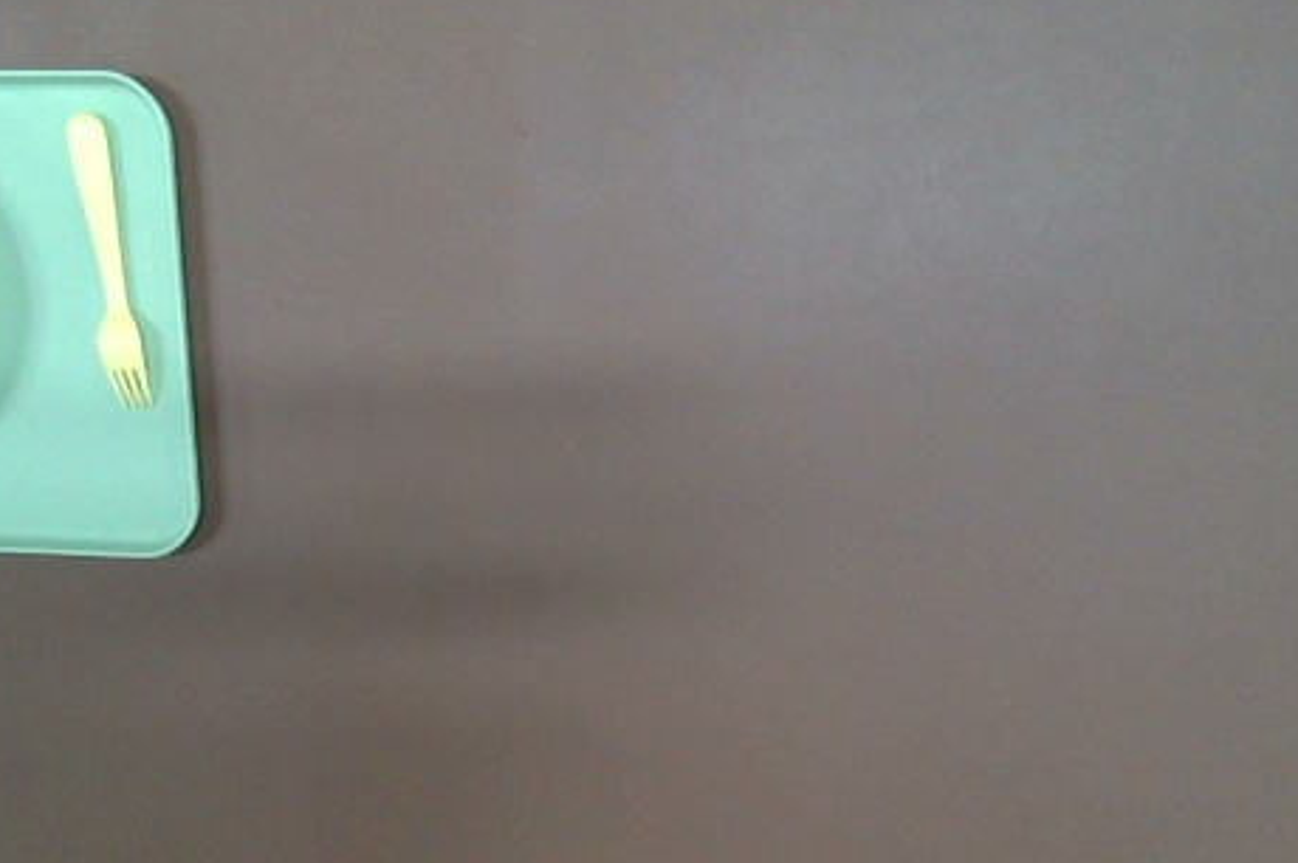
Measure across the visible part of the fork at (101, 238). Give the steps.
Real size ≈ 15.8 cm
Opposite edges: (80, 114), (131, 408)
Size in pixels = √((131 - 80)² + (408 - 114)²) = 298 px
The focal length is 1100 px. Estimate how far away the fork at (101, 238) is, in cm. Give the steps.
Depth = focal length · real size / size in pixels = 1100 · 15.8 / 298 = 58.3 cm
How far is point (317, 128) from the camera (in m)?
0.577
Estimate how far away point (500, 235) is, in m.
0.582
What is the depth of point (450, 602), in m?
0.637
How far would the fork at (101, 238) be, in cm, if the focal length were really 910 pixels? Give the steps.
Depth = focal length · real size / size in pixels = 910 · 15.8 / 298 = 48.2 cm
